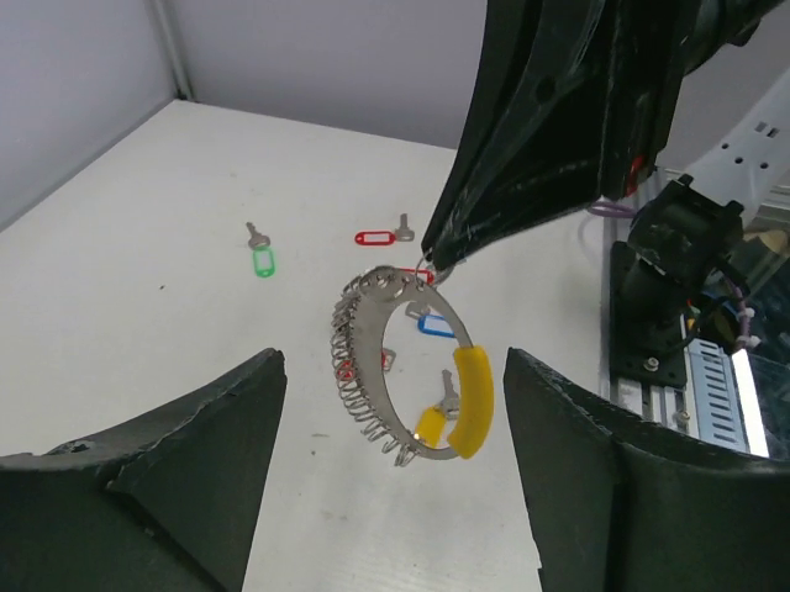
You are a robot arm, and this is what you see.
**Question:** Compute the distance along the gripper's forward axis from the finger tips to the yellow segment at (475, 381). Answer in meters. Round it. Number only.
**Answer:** 0.04

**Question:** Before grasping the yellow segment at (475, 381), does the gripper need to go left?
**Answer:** nope

